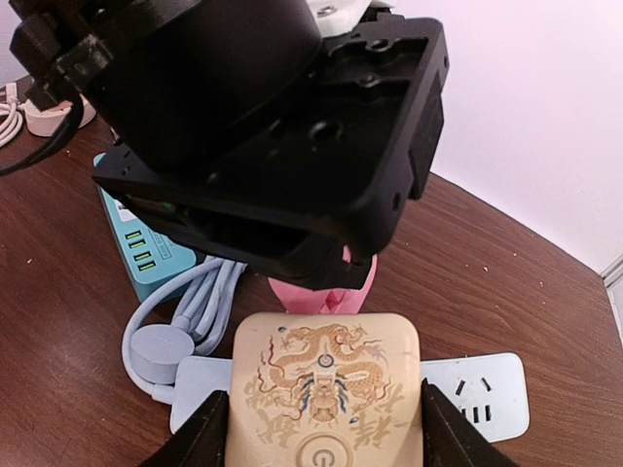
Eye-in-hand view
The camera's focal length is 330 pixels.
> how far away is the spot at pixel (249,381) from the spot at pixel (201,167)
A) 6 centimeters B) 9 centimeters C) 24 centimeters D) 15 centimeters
A
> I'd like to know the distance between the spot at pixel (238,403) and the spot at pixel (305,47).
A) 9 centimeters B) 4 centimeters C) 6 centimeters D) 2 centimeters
A
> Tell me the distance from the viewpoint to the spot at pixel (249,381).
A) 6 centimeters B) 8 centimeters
B
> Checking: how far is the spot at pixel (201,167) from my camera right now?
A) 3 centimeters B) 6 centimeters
B
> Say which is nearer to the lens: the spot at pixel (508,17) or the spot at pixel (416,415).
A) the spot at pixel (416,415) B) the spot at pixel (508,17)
A
